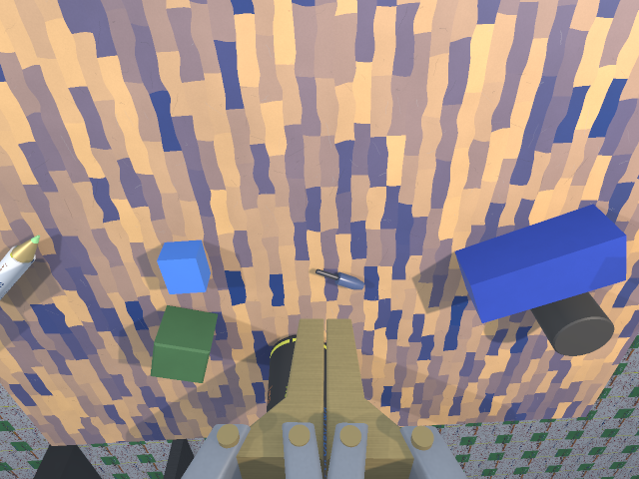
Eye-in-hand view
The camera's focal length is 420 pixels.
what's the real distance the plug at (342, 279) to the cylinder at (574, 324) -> 167 mm
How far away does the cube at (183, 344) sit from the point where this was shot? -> 310 mm
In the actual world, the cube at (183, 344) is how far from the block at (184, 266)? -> 63 mm
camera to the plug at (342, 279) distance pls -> 315 mm
